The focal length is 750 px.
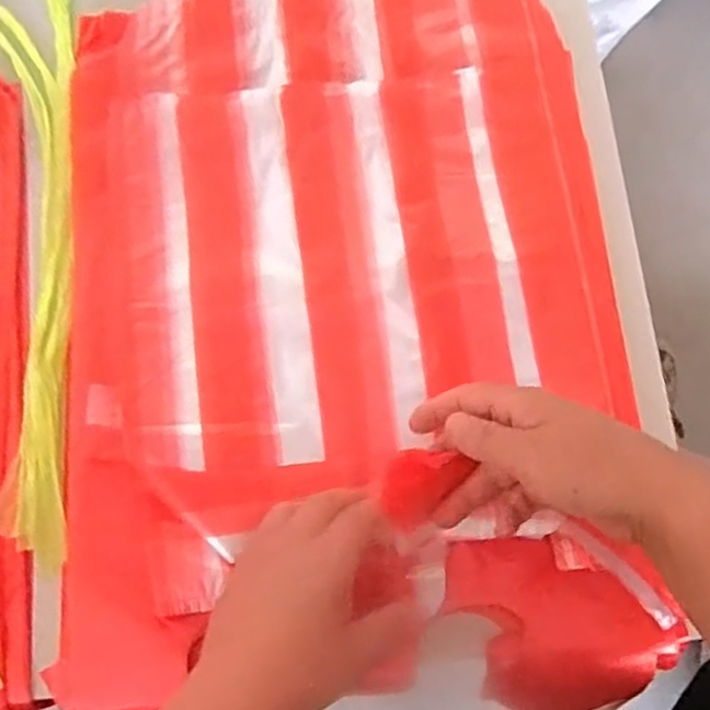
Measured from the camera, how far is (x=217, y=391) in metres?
0.500

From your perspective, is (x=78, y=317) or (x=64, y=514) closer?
(x=64, y=514)

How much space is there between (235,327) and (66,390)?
12.1cm

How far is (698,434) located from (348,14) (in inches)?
23.78

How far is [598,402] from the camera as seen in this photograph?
48.3 centimetres

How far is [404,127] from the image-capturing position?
1.816 feet

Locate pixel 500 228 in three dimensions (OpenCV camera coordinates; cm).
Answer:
(9.8, -7.9, 51.8)

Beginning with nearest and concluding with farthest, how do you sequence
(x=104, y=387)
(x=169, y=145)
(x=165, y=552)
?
(x=165, y=552) < (x=104, y=387) < (x=169, y=145)

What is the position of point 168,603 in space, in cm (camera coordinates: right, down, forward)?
(-11.3, 15.4, 44.5)

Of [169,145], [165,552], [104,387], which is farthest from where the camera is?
[169,145]

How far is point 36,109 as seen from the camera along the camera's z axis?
627 millimetres

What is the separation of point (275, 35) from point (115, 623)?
0.430m

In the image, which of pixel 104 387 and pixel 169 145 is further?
pixel 169 145

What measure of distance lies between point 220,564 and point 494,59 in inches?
15.98

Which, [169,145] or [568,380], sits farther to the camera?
[169,145]

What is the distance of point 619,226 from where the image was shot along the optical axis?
0.575m

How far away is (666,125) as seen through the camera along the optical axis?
107.3 centimetres

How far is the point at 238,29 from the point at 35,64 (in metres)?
0.168

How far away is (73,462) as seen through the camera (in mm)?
491

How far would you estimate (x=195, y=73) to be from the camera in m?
0.593

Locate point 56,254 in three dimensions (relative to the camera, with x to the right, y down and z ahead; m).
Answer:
(-0.214, -0.066, 0.574)

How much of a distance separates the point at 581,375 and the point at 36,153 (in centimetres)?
43.5

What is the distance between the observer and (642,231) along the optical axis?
3.248 ft
